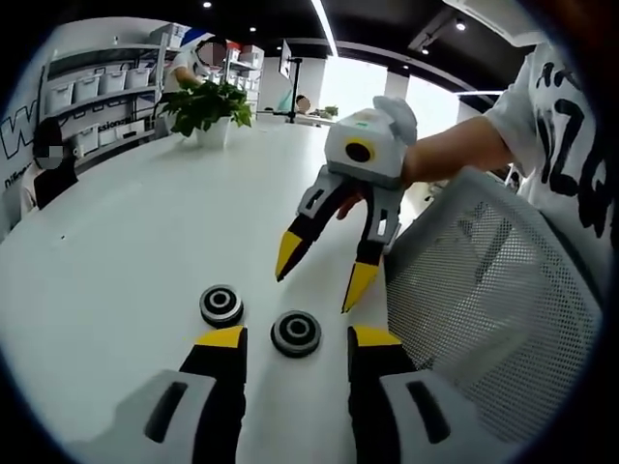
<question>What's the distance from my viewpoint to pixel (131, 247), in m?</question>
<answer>It's about 0.225 meters away.</answer>
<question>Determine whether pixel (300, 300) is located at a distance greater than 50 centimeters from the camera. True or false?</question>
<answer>false</answer>
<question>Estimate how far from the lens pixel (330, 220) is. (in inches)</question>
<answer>I'd say 13.8 inches.</answer>
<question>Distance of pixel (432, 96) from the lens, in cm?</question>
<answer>Roughly 364.8 centimeters.</answer>
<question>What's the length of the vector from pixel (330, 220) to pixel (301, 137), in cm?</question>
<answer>Straight line: 84.3 centimeters.</answer>
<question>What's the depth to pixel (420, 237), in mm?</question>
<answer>Approximately 257 millimeters.</answer>
